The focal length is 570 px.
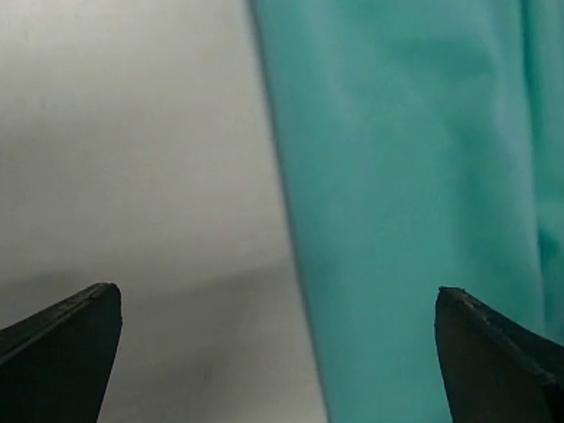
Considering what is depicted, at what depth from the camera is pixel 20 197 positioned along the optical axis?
0.552 ft

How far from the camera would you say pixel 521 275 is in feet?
0.870

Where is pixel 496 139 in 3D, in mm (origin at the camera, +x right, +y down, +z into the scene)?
(96, -32, 253)

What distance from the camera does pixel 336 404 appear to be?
245 millimetres

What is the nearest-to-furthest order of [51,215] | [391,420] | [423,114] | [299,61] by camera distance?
[51,215] < [299,61] < [423,114] < [391,420]

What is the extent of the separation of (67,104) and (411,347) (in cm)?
17.9

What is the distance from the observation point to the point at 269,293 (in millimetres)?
217

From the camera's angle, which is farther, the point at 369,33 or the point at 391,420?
the point at 391,420

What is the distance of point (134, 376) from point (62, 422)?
0.086m

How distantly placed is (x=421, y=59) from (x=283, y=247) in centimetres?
9.2

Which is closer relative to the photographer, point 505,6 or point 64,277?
point 64,277

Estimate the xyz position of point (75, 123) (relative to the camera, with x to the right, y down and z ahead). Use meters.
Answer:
(-0.061, -0.026, 0.171)

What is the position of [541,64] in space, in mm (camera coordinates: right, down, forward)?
(118, -67, 257)

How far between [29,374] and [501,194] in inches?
8.55

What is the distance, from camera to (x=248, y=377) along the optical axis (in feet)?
0.730

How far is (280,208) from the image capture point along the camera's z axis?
8.31 inches

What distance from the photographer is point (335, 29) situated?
0.204 m

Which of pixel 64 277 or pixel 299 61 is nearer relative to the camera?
pixel 64 277

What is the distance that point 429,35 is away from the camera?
22.3cm

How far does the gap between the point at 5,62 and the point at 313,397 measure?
172 millimetres

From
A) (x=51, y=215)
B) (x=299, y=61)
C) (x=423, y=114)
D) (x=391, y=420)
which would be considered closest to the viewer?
(x=51, y=215)

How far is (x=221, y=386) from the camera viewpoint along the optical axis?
217mm

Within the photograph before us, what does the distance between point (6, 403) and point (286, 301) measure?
13.8cm
